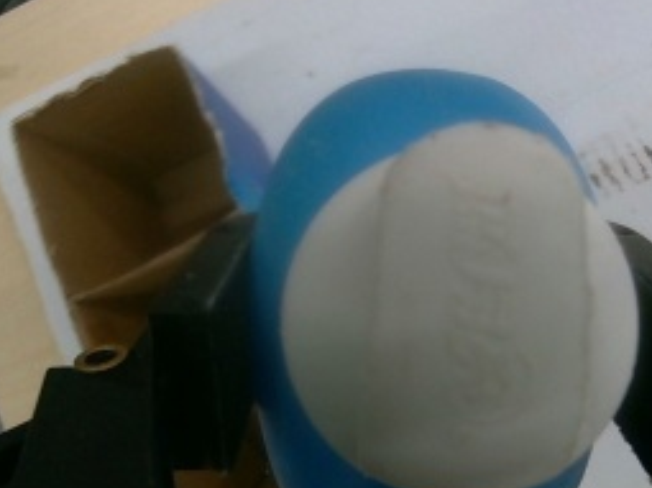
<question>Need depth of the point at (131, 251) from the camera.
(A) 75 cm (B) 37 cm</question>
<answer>(B) 37 cm</answer>
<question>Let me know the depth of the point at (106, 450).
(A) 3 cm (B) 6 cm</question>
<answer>(B) 6 cm</answer>
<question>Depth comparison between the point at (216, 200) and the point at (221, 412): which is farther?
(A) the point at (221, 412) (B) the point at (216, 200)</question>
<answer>(B) the point at (216, 200)</answer>
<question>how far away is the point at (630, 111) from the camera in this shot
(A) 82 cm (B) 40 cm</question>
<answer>(B) 40 cm</answer>
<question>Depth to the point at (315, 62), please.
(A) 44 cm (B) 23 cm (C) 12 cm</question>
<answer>(A) 44 cm</answer>
